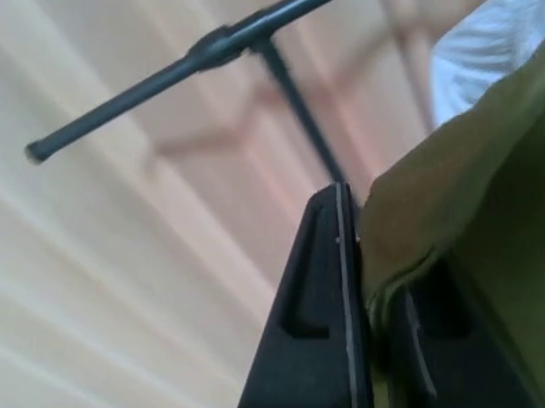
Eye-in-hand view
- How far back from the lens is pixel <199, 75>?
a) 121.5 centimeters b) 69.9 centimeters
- b
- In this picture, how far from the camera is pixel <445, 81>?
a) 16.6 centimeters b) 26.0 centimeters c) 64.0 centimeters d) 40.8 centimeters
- c
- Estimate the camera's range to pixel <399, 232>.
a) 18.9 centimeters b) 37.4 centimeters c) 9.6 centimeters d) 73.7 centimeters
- c
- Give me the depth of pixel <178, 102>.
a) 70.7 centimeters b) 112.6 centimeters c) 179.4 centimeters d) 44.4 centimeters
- a
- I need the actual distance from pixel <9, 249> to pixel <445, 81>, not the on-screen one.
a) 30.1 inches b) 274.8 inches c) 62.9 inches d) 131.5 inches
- a
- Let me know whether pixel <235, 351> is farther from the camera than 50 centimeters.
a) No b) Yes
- b
